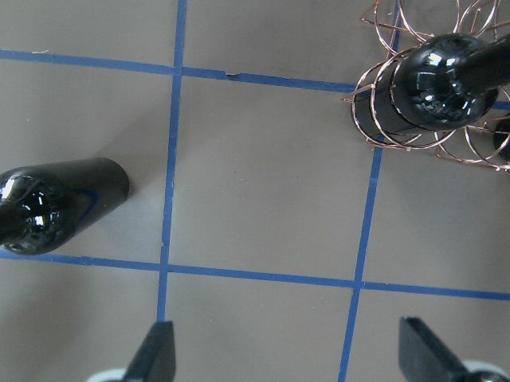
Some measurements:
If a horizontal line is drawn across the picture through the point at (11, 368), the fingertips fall above it.
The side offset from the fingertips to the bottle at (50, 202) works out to 7 inches left.
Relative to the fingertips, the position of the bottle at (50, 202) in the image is higher.
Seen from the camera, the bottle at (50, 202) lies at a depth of 11 inches.
